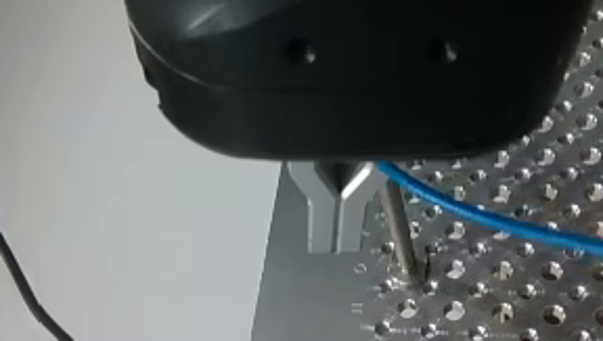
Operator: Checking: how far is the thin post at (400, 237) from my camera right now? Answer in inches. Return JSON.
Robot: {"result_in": 10.3}
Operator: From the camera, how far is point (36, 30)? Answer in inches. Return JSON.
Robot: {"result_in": 19.8}
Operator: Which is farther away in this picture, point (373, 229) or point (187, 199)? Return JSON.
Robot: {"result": "point (187, 199)"}
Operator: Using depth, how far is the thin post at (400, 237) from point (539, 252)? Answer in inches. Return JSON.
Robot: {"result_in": 2.7}
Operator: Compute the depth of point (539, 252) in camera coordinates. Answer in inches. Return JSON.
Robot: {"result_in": 11.2}
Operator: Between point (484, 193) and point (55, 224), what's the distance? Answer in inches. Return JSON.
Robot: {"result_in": 9.7}
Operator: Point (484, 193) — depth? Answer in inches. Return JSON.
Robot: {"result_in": 12.1}
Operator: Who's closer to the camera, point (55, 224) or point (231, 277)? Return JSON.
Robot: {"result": "point (231, 277)"}
